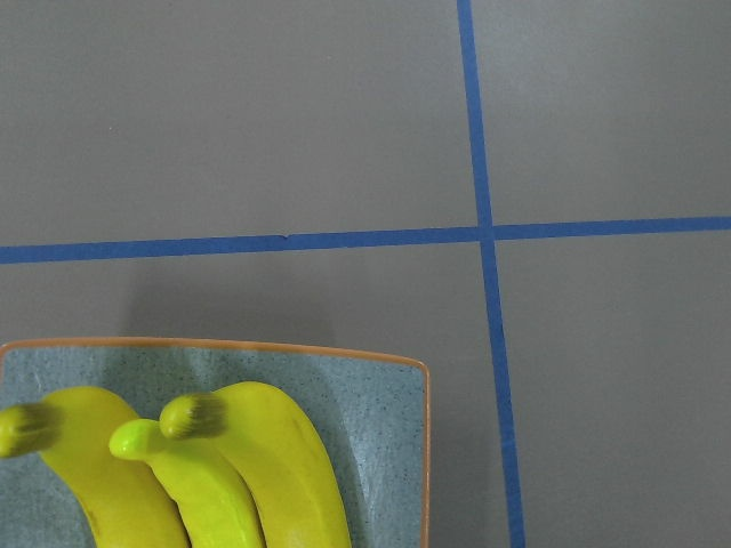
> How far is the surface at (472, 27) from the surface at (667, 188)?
18.4 centimetres
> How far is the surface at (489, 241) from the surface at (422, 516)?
18.0 centimetres
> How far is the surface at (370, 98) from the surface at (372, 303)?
13.7 centimetres
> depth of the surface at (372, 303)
34.2 centimetres
